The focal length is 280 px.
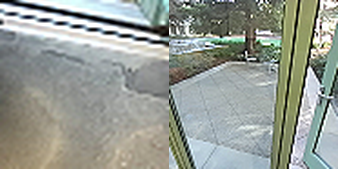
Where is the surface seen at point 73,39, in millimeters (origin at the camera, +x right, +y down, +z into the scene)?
(-42, -178, 1098)

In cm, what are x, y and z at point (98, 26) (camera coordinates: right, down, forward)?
(5.6, -22.8, 109.3)

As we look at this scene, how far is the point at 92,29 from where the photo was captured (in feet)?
3.598

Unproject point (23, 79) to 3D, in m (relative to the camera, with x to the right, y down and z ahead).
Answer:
(-0.233, -0.020, 1.114)

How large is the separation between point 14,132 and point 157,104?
57.1cm

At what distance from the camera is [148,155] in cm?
113.7

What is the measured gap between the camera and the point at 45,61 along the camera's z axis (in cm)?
110.5

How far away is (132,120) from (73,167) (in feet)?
0.976

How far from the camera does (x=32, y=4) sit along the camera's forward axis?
3.611ft

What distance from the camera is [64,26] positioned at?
109.9 centimetres

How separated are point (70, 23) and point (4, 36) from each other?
0.255m

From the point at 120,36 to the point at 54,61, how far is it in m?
0.275

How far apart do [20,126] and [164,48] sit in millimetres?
640

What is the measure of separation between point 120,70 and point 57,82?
0.248 m

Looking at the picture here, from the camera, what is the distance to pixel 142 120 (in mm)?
1120

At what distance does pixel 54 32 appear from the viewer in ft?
3.608

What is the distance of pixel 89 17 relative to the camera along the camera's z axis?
1.099 meters

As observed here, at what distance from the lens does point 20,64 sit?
3.636ft
